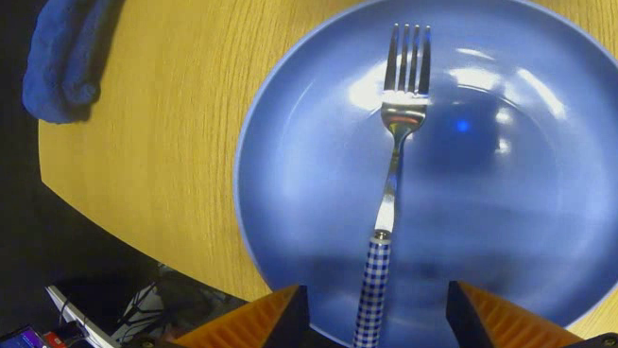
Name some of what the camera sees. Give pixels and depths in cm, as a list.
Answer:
- blue plate [554,214]: 11.6 cm

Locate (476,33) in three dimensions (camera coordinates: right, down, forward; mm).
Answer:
(70, -72, 109)

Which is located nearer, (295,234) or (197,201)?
(295,234)

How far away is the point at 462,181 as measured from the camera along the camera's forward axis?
13.3 centimetres

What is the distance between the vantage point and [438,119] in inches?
5.19

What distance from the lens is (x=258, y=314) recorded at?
11.3 cm

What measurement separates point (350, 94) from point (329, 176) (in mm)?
47

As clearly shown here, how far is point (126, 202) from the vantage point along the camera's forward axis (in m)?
0.25

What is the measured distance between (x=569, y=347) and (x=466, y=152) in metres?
0.11

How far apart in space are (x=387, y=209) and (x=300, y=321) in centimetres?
7.4

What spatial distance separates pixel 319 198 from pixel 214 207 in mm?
85

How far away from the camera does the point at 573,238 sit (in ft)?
0.36

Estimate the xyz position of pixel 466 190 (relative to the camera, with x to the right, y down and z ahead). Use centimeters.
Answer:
(7.4, 0.9, 13.3)

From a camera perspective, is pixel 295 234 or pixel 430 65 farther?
pixel 295 234

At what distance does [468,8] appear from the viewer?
0.10 meters

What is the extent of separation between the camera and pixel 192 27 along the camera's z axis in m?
0.19

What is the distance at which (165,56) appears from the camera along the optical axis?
20.0 cm
